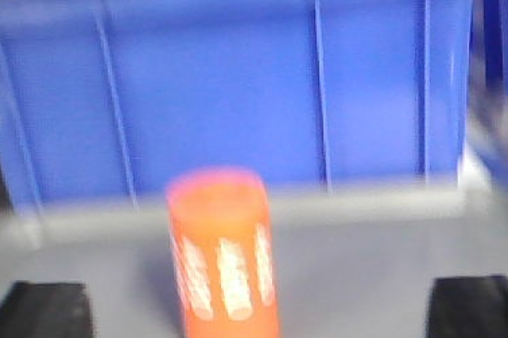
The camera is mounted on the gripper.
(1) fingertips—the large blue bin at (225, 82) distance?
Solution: 32.6 cm
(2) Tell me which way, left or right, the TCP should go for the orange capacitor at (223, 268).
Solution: left
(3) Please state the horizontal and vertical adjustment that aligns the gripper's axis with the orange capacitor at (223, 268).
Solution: left: 1.0 cm and down: 8.6 cm
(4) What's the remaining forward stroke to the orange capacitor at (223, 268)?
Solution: 15.0 cm
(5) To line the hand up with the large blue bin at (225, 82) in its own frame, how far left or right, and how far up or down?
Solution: left: 1.3 cm and down: 5.1 cm
